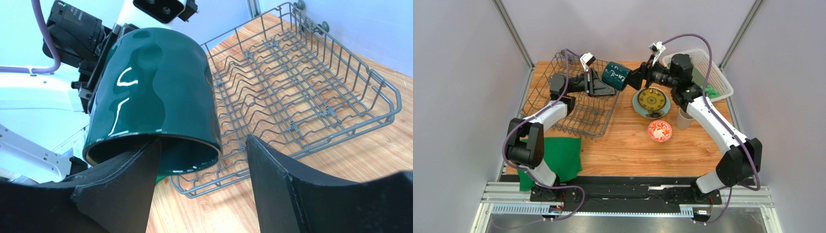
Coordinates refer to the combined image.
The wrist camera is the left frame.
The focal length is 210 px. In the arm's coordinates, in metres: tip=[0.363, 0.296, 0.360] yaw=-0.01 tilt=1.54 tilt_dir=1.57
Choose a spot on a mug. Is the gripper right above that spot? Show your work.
Mug: pixel (150, 97)
Going straight down, the gripper lands at: (202, 139)
Error right in the image ~ -0.012 m
Error up in the image ~ 0.001 m
Image right, in the arm's axes = (cos(yaw), sin(yaw)) = (cos(-0.01), sin(-0.01)) = (1.000, -0.010)
Image up, in the arm's axes = (-sin(yaw), cos(yaw)) = (0.010, 1.000)
Move = error right * image right + error up * image up = -0.012 * (1.000, -0.010) + 0.001 * (0.010, 1.000) = (-0.012, 0.001) m
Goal = tip + move = (0.363, 0.296) + (-0.012, 0.001) = (0.351, 0.297) m
Distance to move = sqrt((-0.012)**2 + 0.001**2) = 0.012 m
Lined up (within 0.02 m)? 0.012 < 0.02, so yes
